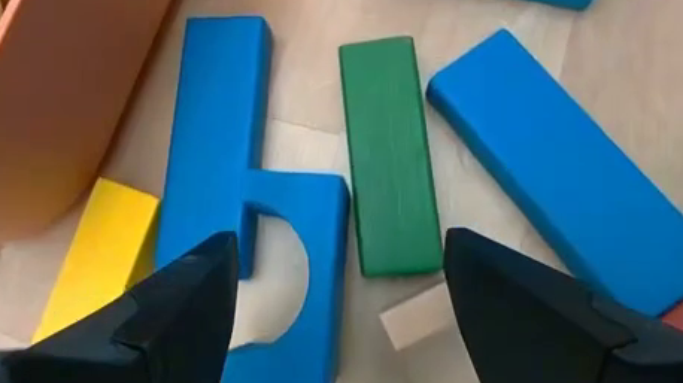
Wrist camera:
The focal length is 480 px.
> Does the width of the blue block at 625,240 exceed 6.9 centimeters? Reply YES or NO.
NO.
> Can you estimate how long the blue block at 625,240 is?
8.8 centimeters.
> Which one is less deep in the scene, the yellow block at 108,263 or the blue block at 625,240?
The blue block.
